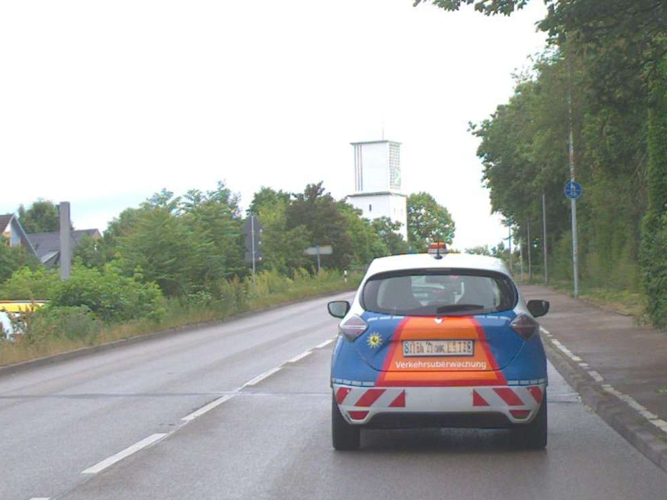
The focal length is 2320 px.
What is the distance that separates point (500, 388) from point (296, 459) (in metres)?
1.71

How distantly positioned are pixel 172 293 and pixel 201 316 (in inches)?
162

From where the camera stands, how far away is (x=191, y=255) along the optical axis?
5906 cm

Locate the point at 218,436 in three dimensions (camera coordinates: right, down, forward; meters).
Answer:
(-1.00, 1.61, 20.16)

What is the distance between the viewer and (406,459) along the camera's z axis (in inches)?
688

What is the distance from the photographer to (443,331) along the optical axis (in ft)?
56.5

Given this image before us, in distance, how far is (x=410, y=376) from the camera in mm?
17282

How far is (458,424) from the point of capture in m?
17.2

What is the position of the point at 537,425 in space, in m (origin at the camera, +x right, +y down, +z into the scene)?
(1.52, 1.30, 17.24)

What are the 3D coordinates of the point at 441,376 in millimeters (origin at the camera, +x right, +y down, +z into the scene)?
(803, 937, 17261)

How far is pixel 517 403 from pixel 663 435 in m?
1.78

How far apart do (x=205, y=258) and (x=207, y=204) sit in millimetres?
5682

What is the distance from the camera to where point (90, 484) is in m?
15.9

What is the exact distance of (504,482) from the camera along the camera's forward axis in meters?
15.9

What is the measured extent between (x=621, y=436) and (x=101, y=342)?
69.0 feet

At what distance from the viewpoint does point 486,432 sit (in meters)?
17.3

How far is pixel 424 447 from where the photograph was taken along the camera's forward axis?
17198 millimetres
